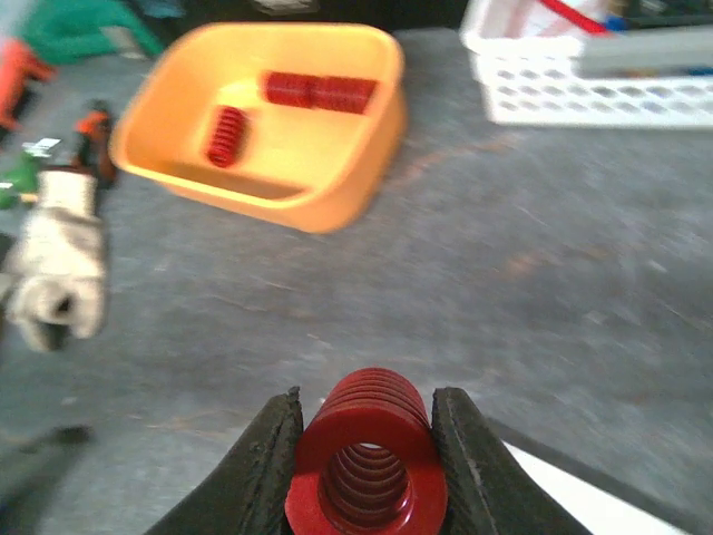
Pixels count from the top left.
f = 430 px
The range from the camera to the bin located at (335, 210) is 30.6 cm.
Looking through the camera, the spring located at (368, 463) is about 9.5 cm away.
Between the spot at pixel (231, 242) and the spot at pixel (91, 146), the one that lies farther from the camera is the spot at pixel (91, 146).
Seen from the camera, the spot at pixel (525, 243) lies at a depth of 28.3 cm.
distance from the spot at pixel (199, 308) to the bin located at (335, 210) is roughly 14.3 cm
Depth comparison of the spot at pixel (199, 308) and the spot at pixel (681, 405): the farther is the spot at pixel (199, 308).
